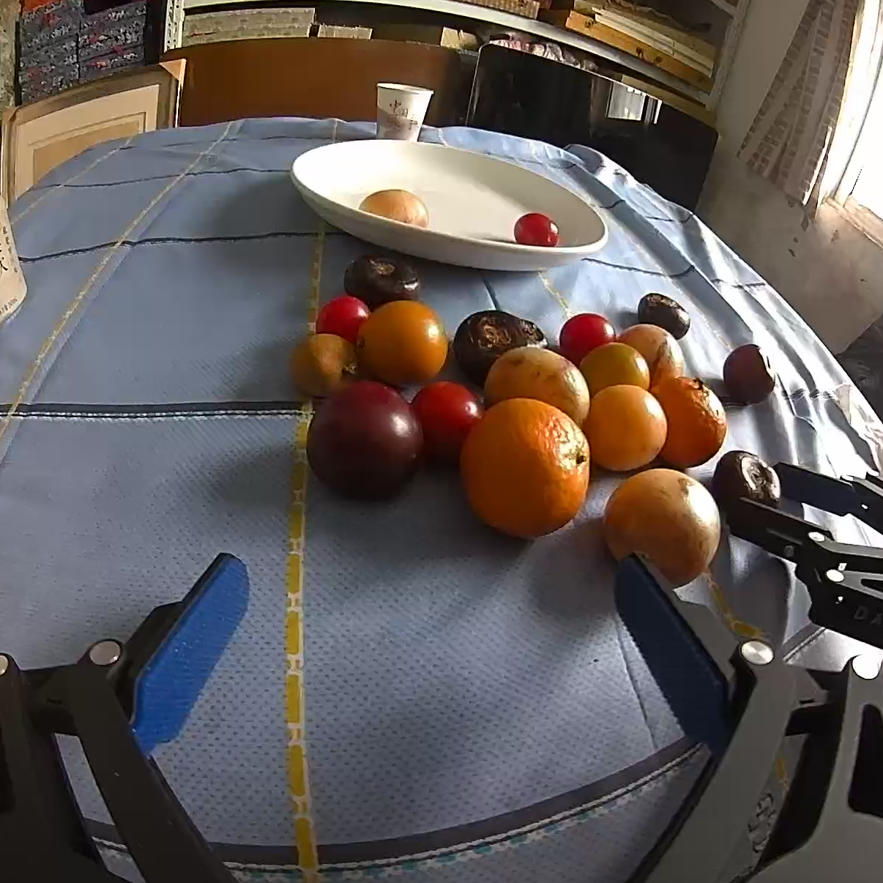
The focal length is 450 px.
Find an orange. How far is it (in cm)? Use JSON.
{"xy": [524, 457], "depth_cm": 13.5}
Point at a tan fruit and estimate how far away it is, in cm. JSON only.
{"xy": [545, 375], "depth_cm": 17.2}
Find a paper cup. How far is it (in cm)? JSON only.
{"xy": [402, 104], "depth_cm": 44.8}
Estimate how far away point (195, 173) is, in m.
0.358
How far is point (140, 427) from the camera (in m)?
0.162
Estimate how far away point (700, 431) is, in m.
0.183
